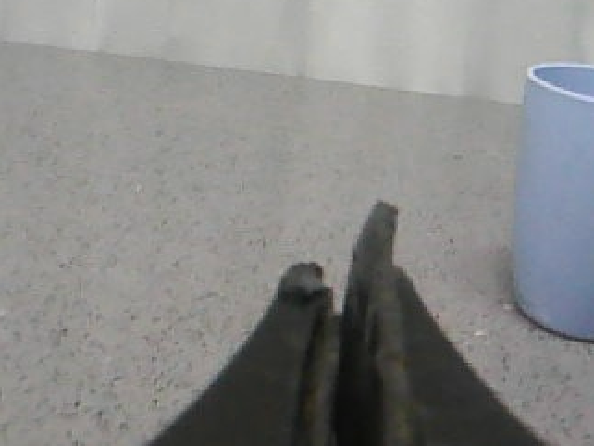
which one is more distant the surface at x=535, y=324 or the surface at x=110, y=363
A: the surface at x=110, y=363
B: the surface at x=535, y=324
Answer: B: the surface at x=535, y=324
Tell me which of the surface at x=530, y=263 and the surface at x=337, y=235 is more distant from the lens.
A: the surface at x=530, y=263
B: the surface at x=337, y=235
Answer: B: the surface at x=337, y=235
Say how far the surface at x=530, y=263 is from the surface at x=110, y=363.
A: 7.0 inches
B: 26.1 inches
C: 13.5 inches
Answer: A: 7.0 inches
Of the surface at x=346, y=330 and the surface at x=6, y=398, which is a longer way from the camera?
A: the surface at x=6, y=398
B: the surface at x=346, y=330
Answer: A: the surface at x=6, y=398
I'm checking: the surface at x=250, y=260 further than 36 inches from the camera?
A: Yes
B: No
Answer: B: No
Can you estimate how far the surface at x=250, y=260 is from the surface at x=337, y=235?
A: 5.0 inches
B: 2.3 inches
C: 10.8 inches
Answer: B: 2.3 inches
